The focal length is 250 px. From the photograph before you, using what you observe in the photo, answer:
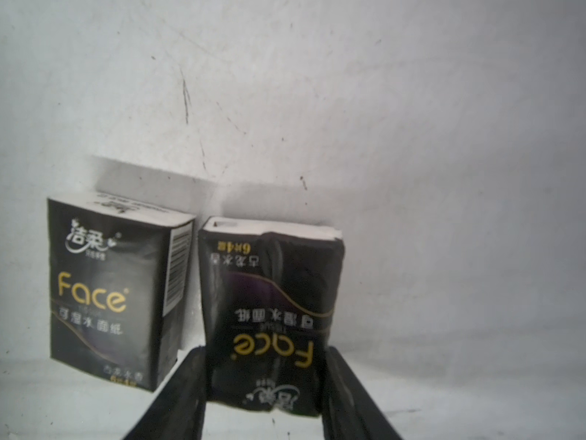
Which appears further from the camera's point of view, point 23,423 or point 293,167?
point 23,423

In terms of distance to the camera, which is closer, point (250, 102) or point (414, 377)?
point (250, 102)

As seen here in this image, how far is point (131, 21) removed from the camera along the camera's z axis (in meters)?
0.080

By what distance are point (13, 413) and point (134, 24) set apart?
0.624 ft

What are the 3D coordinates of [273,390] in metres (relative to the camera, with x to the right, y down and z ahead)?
(-0.007, 0.054, 0.083)

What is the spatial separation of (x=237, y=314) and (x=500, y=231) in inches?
3.70

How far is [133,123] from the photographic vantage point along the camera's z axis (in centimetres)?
8.7

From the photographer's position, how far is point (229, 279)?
0.251 feet

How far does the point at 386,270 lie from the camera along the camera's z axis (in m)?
0.098

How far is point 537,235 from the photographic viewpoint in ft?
0.309

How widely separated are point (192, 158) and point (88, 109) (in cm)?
4.4

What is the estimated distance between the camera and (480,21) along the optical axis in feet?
0.267

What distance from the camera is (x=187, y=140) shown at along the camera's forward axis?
8.8 cm

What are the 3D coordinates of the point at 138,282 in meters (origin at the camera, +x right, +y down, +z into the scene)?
(-0.052, 0.020, 0.077)

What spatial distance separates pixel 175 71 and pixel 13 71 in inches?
2.60

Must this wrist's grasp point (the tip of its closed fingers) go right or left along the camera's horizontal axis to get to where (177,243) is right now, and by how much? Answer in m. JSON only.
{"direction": "left", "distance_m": 0.030}

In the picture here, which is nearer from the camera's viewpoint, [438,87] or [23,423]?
[438,87]

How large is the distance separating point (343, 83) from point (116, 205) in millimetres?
88

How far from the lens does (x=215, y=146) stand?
0.089 m

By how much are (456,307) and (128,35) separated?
0.151 meters

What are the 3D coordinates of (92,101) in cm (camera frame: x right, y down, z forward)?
(-7.6, -4.2, 8.5)

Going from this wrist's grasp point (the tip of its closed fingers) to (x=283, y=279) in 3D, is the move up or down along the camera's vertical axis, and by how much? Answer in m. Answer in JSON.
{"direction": "up", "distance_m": 0.034}

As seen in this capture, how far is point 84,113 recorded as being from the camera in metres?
0.086

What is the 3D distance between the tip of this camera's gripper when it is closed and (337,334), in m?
0.030

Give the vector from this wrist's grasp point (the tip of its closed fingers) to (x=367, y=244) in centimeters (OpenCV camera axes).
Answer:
(3.8, -4.2, 0.1)
